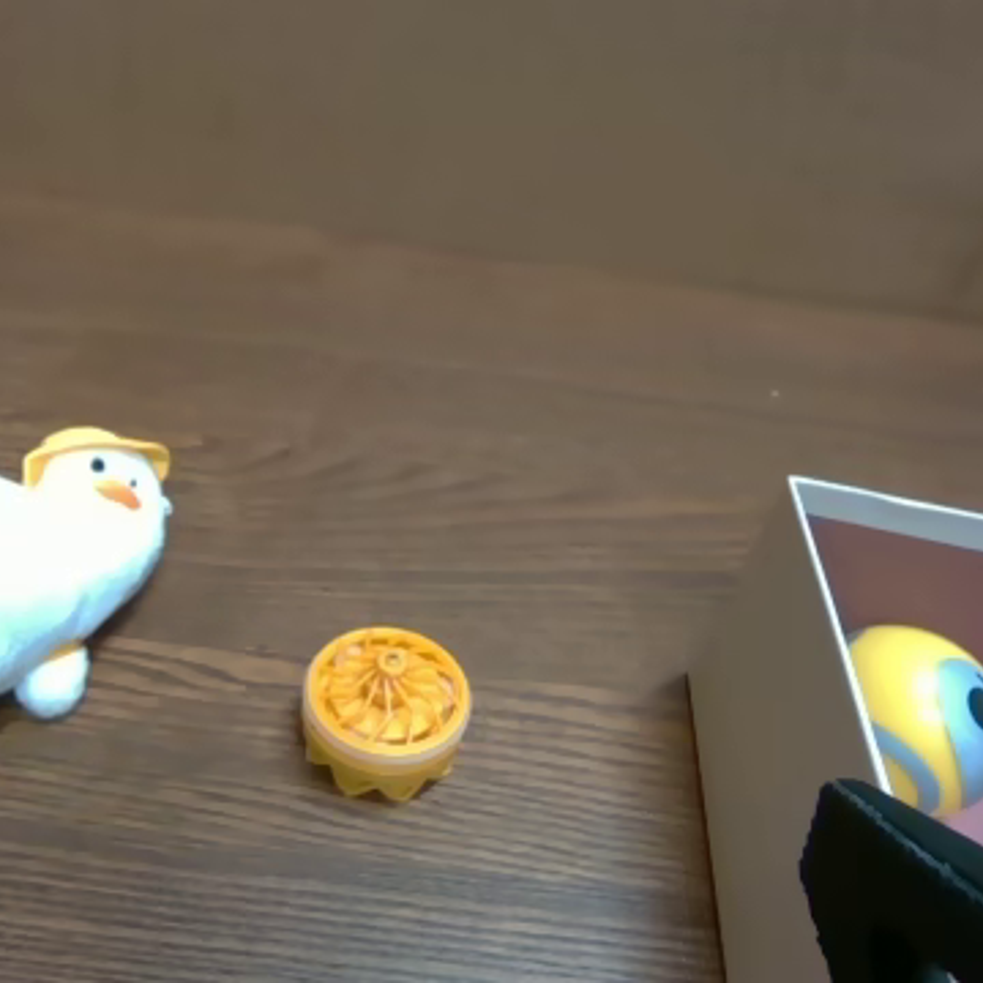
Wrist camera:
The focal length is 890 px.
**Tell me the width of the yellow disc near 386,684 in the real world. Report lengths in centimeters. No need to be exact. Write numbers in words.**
five centimetres

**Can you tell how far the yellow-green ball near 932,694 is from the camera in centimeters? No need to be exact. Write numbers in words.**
twenty-five centimetres

